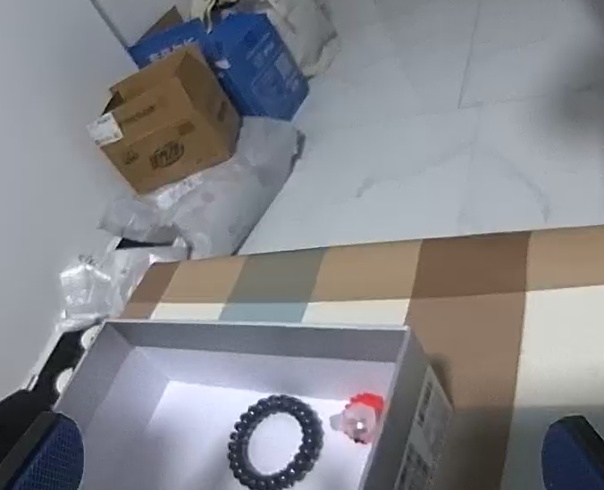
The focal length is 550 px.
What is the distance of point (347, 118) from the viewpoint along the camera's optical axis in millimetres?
1317

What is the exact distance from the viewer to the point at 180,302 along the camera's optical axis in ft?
1.24

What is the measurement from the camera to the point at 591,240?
0.824 ft

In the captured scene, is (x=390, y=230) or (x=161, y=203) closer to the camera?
(x=390, y=230)

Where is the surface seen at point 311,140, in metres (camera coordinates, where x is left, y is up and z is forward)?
(-0.022, 0.252, 1.315)

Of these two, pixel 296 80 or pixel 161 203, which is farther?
pixel 296 80

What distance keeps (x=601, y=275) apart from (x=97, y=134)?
1088 millimetres

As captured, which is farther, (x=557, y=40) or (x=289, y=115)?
(x=289, y=115)

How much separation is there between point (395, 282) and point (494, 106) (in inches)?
36.10

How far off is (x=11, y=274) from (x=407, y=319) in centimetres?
99.0

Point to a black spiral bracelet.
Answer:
(239, 447)

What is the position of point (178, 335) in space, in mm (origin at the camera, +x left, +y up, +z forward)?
(62, -45, 268)

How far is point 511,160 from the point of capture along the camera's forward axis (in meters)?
0.95

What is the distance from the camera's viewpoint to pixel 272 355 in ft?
0.81

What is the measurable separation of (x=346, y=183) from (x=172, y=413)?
2.864 feet

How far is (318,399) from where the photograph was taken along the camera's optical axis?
261 millimetres

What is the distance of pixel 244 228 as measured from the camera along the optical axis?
1.13 meters

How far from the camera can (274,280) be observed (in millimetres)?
347
